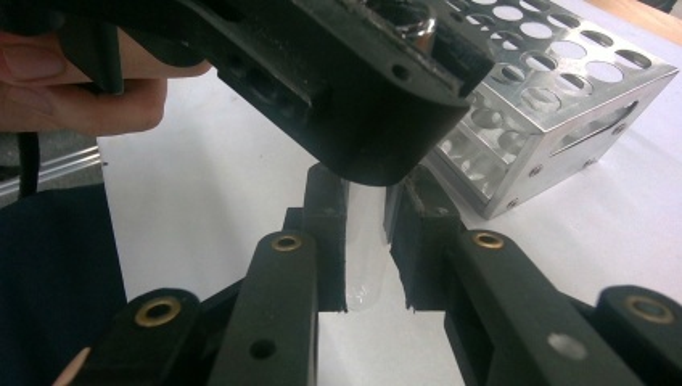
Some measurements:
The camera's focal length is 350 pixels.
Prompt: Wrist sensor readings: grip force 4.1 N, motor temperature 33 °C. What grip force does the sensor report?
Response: 4.1 N

Prompt: Estimate the distance from the camera to the spot at (193, 116). [centimetres]
Response: The camera is separated from the spot at (193, 116) by 27.2 centimetres.

Prompt: the metal rack at (546, 89) or the spot at (279, 221) nearer to camera
Response: Between the spot at (279, 221) and the metal rack at (546, 89), the nearer to the camera turns out to be the metal rack at (546, 89).

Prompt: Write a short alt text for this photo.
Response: A clear tube between black gripper jaws, with a metal rack full of round holes behind it on a white surface.

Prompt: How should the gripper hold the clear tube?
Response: Hold it upright with a gentle, steady grip so it doesn't crack or slip.

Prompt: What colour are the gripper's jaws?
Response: The gripper's jaws are black.

Prompt: camera to the spot at (55, 287) distance pls
[centimetres]
Response: From the lens, the spot at (55, 287) is about 22.9 centimetres away.

Prompt: Depth estimate for the spot at (420, 21), please. [centimetres]
Response: The camera is separated from the spot at (420, 21) by 7.3 centimetres.

